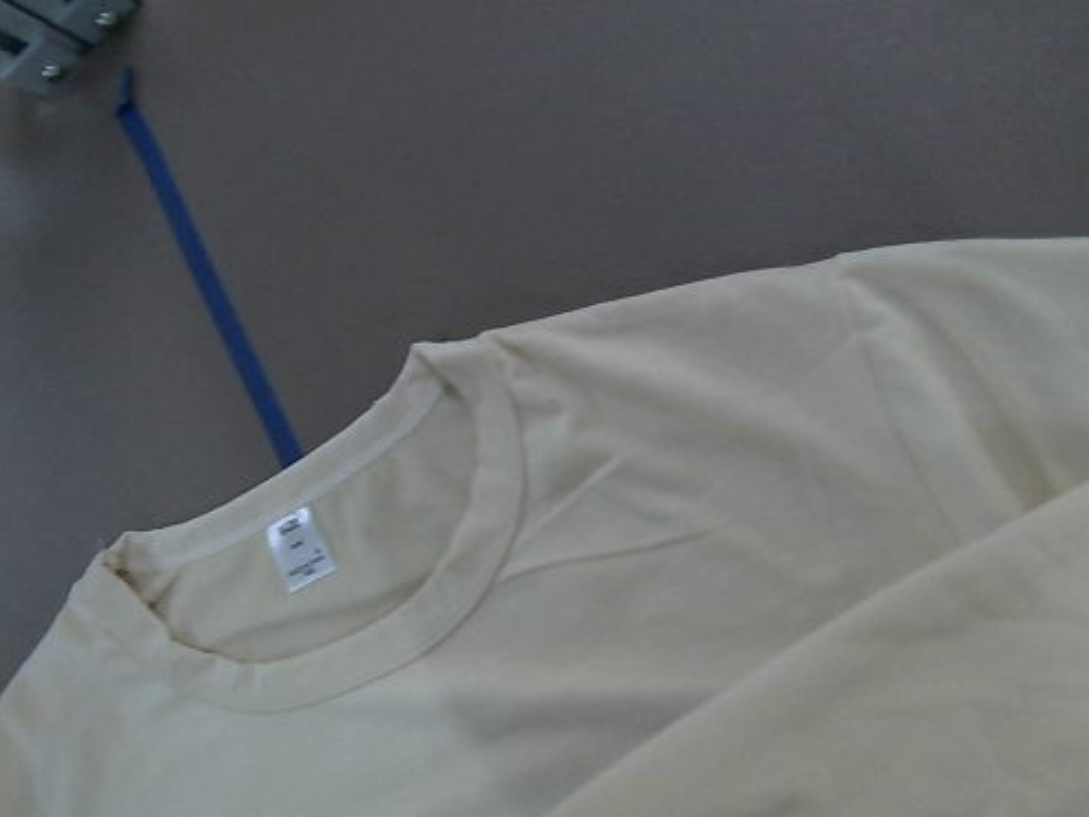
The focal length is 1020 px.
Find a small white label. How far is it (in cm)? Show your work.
Position in the image: (295, 541)
Endpoints: (284, 515), (313, 580)
Size in pixels = sqrt((313 - 284)^2 + (580 - 515)^2) = 71 px
Real size: about 2.6 cm
Depth = focal length * real size / size in pixels = 1020 * 2.6 / 71 = 37.4 cm
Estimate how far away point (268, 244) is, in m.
0.383
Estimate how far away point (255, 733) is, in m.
0.376
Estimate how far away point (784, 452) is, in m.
0.299
